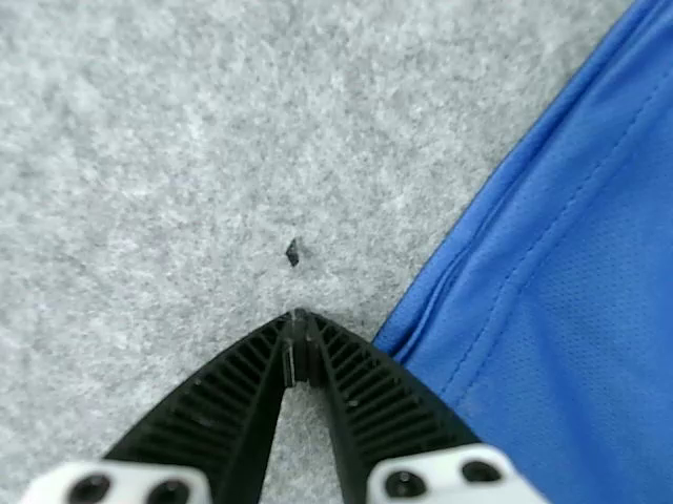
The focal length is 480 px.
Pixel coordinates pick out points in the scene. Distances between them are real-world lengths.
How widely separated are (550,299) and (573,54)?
73 millimetres

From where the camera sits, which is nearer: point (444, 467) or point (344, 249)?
point (444, 467)

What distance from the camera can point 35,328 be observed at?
14.4 cm

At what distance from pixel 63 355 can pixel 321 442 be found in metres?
0.086

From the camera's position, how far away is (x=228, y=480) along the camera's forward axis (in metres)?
0.077

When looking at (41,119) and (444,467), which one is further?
(41,119)

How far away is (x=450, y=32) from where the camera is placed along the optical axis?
0.131m

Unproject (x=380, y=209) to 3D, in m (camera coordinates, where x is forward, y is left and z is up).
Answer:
(0.142, -0.017, 0.011)

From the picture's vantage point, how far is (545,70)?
0.445 feet

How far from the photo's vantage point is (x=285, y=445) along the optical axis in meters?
0.162

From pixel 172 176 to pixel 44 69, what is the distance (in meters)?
0.042

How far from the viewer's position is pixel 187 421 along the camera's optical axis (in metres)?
0.091

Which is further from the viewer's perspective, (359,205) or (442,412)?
(359,205)

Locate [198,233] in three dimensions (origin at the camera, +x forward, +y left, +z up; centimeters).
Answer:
(14.0, 3.7, 0.4)

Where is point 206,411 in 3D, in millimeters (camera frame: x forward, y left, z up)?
(94, 23, -32)

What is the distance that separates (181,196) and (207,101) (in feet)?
0.091

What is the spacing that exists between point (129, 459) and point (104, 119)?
0.091 metres

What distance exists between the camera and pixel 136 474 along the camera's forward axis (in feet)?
0.241

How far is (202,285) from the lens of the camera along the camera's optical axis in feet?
0.471

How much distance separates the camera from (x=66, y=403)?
0.151 meters

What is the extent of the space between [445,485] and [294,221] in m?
0.086
